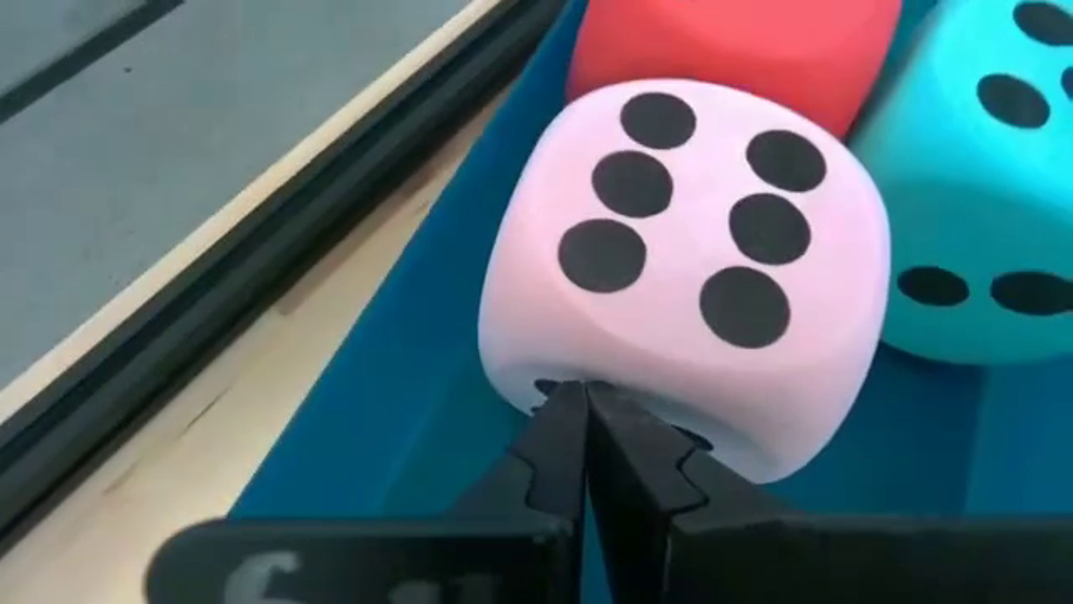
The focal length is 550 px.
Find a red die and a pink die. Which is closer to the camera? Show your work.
Red die: at (795, 51), depth ~ 13.1 cm
Pink die: at (691, 265), depth ~ 10.2 cm
Comparison: 10.2 < 13.1
Closer to the camera: pink die
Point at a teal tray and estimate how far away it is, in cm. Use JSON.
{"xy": [951, 445], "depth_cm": 17.5}
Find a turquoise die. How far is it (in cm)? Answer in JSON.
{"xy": [963, 136], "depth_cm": 12.5}
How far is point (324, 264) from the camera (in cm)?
19.3
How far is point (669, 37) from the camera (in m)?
0.135
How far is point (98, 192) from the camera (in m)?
1.197
